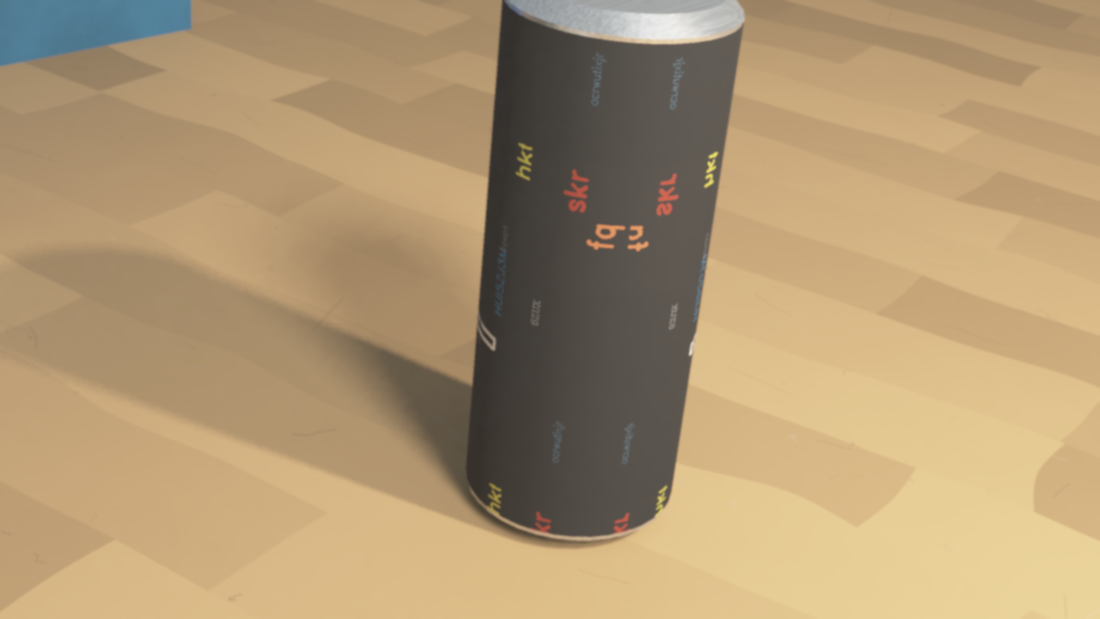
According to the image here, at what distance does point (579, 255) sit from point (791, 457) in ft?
0.380

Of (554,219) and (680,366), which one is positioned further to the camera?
(680,366)

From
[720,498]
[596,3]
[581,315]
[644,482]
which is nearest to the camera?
[596,3]

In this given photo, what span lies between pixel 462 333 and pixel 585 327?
0.127 meters

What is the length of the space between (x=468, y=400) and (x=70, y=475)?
0.110 metres

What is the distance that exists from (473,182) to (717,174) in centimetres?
23.5

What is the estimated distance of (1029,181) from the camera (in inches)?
24.33

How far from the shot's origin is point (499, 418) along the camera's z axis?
14.23 inches

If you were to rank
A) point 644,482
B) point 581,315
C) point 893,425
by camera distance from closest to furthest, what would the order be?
point 581,315 < point 644,482 < point 893,425

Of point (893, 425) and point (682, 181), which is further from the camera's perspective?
point (893, 425)

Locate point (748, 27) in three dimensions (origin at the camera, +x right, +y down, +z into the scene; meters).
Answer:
(0.101, -0.144, 0.774)

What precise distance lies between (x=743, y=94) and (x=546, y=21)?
379 millimetres

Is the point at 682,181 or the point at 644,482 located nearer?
the point at 682,181

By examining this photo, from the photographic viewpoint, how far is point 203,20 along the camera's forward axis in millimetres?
705

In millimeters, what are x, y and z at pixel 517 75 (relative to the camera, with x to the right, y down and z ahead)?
(-7, -50, 325)

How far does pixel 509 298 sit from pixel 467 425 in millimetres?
79

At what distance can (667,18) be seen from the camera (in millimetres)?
312

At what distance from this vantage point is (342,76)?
0.655m

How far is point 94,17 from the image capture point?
65.3 centimetres

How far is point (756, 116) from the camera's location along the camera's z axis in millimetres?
657

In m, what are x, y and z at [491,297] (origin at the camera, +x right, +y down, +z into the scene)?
(-0.013, -0.003, 0.353)

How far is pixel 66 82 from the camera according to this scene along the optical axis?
2.031 ft

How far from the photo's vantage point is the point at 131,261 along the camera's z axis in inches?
19.07
